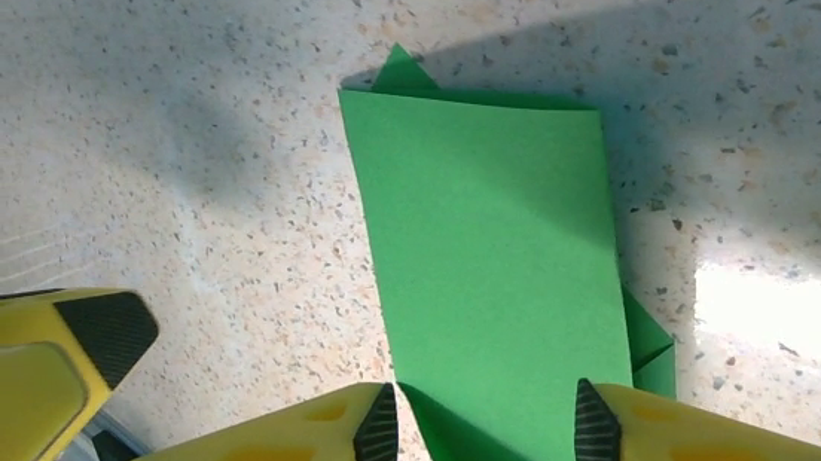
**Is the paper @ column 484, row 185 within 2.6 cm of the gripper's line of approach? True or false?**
true

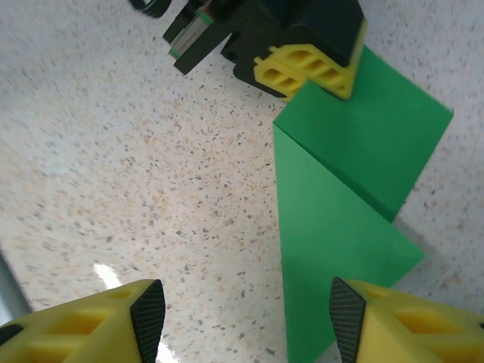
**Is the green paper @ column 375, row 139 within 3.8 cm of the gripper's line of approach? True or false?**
false

